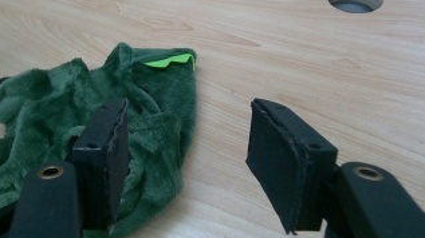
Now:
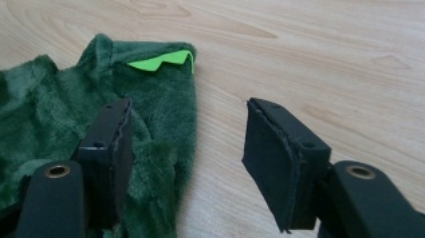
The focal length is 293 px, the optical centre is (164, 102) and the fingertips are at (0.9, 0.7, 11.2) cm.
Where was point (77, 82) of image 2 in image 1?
[104, 78]
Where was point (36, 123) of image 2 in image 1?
[74, 107]
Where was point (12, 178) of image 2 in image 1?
[59, 142]
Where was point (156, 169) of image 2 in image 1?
[166, 130]
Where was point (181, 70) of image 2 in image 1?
[185, 67]
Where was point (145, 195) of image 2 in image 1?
[158, 148]
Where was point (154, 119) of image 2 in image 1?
[164, 102]
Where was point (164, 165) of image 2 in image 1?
[172, 128]
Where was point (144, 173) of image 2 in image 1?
[158, 133]
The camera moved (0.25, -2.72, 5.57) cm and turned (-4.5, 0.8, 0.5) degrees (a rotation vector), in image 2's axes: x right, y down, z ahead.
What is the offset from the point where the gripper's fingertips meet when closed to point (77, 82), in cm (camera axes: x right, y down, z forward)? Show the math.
Same point in image 1: (104, 78)
Lens distortion: small
With the camera's turn undone = (104, 78) rotated by (4.5, -0.8, -0.5) degrees = (99, 55)
Parallax in y = 55 − 82 = -27 px
Pixels from centre = 55 − 102 = -47 px
Depth = (focal length × move down − pixels from centre × move ahead) ÷ parallax = (293 × (-2.72) − (-47) × 5.57) ÷ (-27) = (-796.96 − (-261.79)) ÷ (-27) = -535.17 ÷ (-27) = 19.8 cm
Right of the camera = (x − centre x) × depth ÷ focal length = (77 − 164) × 19.8 ÷ 293 = -5.9 cm
Down from the camera = (y − centre y) × depth ÷ focal length = (82 − 102) × 19.8 ÷ 293 = -1.4 cm
From the fingertips = (right, down, depth) − fingertips = (-5.9, -1.4, 19.8) − (0.9, 0.7, 11.2) = (-6.8, -2.1, 8.6) cm
Between the fingers? no
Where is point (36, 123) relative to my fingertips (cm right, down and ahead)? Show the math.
Same point in image 1: (74, 107)
Lens distortion: small
With the camera's turn undone = (74, 107) rotated by (4.5, -0.8, -0.5) degrees = (69, 85)
Parallax in y = 85 − 123 = -38 px
Pixels from centre = 85 − 102 = -17 px
Depth = (focal length × move down − pixels from centre × move ahead) ÷ parallax = (293 × (-2.72) − (-17) × 5.57) ÷ (-38) = (-796.96 − (-94.69)) ÷ (-38) = -702.27 ÷ (-38) = 18.5 cm
Right of the camera = (x − centre x) × depth ÷ focal length = (36 − 164) × 18.5 ÷ 293 = -8.1 cm
Down from the camera = (y − centre y) × depth ÷ focal length = (123 − 102) × 18.5 ÷ 293 = 1.3 cm
From the fingertips = (right, down, depth) − fingertips = (-8.1, 1.3, 18.5) − (0.9, 0.7, 11.2) = (-9.0, 0.6, 7.3) cm
Between the fingers? no
